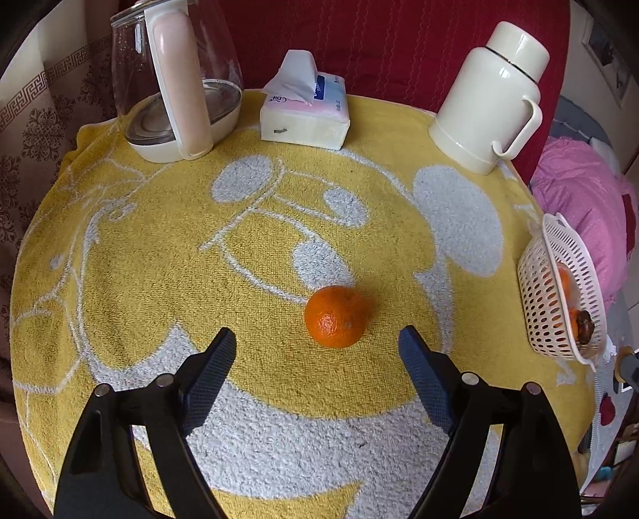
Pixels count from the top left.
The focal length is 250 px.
Which of the tangerine near x=336, y=315 and the yellow cartoon towel near x=168, y=256 is at the front, depth-wise?
A. the yellow cartoon towel B. the tangerine
B
How much depth separates the bench near x=132, y=256 from the surface at x=389, y=204?
A. 1.5 inches B. 0.9 inches C. 2.5 inches D. 4.0 inches
C
Depth reading at the surface at x=120, y=178?
A. 7.7 inches B. 3.6 inches
A
How far from the camera would you say the surface at x=251, y=434 is?
A. 4.9 inches B. 2.7 inches
A
How far from the camera would you say the surface at x=245, y=452 is?
A. 7.7 inches B. 1.7 inches C. 4.6 inches D. 2.8 inches
C
